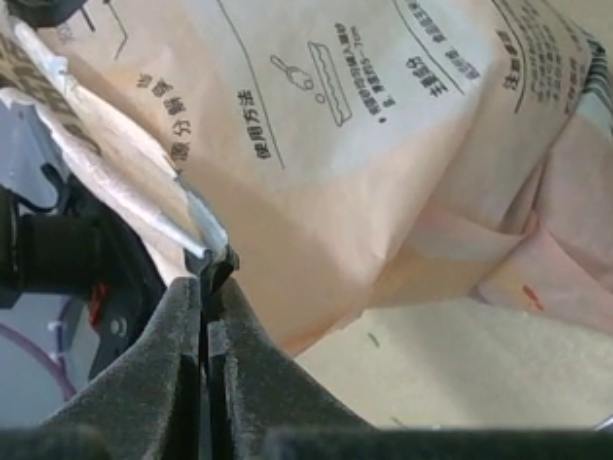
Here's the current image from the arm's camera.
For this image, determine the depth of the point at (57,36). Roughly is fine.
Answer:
17 cm
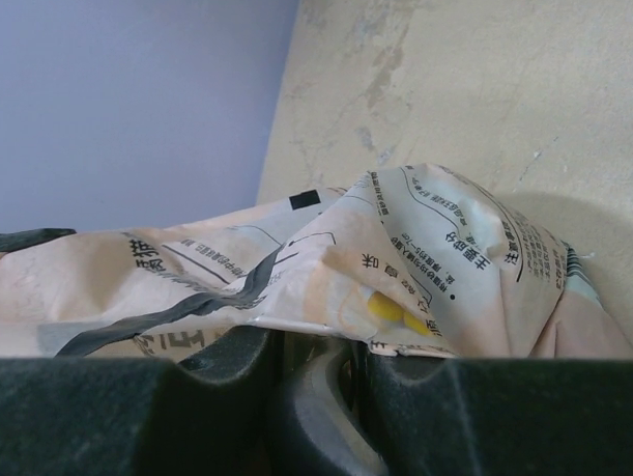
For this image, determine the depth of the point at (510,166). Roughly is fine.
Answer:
23 cm
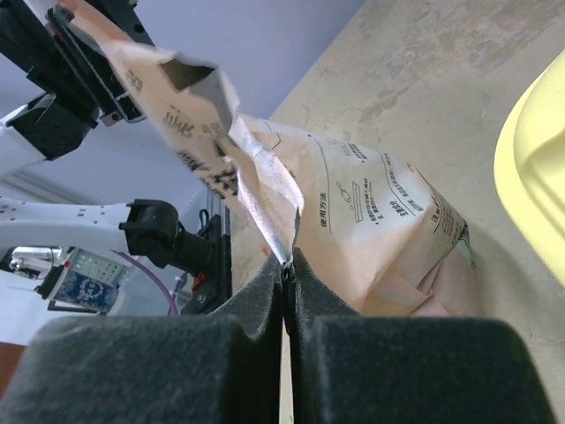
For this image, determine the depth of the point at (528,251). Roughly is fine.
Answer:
22 cm
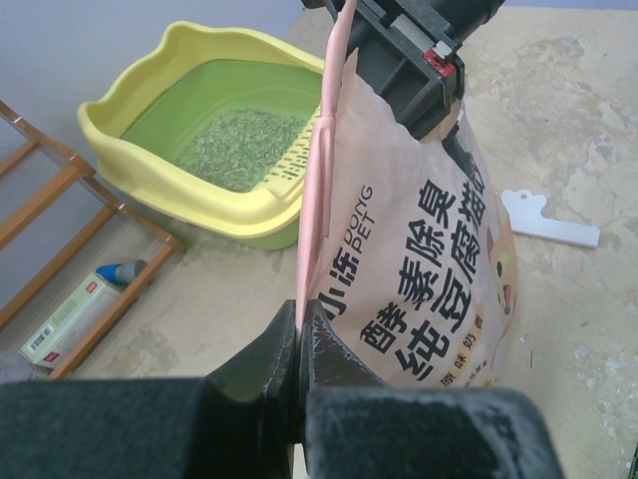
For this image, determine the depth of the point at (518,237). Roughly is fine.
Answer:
41 cm
